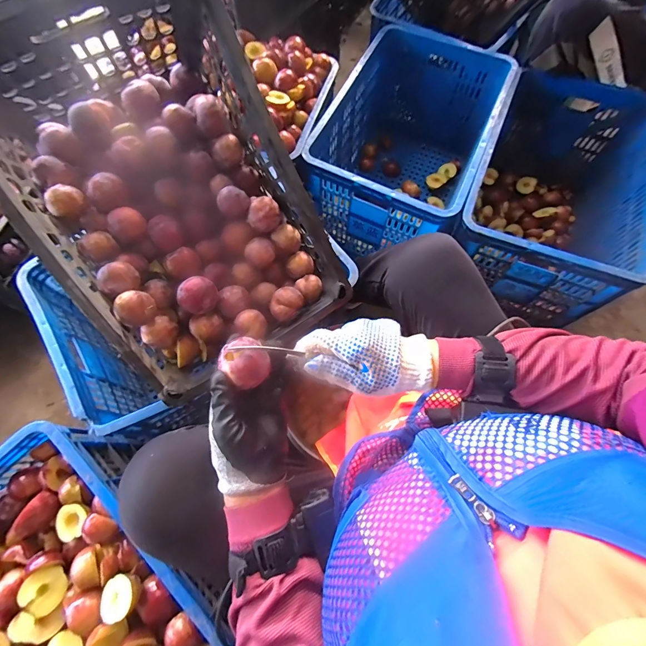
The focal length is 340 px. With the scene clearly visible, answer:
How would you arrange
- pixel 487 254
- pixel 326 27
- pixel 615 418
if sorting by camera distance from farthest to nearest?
1. pixel 326 27
2. pixel 487 254
3. pixel 615 418

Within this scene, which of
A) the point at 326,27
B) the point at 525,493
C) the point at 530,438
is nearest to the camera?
the point at 525,493

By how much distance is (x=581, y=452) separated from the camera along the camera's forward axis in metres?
0.234

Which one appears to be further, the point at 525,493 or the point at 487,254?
the point at 487,254

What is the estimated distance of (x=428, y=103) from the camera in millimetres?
1023

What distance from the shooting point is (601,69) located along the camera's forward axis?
2.638 ft

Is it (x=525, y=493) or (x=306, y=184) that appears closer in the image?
(x=525, y=493)

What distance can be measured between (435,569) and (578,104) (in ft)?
3.888

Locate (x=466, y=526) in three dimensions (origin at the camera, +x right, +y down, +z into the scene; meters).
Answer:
(0.092, 0.130, 0.214)

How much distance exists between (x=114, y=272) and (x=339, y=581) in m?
0.483

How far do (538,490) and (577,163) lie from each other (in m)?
1.167

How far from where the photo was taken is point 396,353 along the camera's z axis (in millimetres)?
333

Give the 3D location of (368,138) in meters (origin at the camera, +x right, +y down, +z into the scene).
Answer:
(0.141, -0.575, 1.046)

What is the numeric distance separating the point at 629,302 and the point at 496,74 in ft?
2.380

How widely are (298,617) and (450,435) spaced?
0.206m

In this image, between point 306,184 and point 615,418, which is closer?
point 615,418

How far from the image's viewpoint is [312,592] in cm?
31.0

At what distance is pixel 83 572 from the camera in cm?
46.7

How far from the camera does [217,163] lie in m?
0.565

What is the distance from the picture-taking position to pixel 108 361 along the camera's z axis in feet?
2.316

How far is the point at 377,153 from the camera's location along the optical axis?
1.075 meters

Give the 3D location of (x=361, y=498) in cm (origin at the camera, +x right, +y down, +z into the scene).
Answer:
(3.4, 15.9, 30.3)

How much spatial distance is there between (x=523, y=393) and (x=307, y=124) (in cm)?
72.4
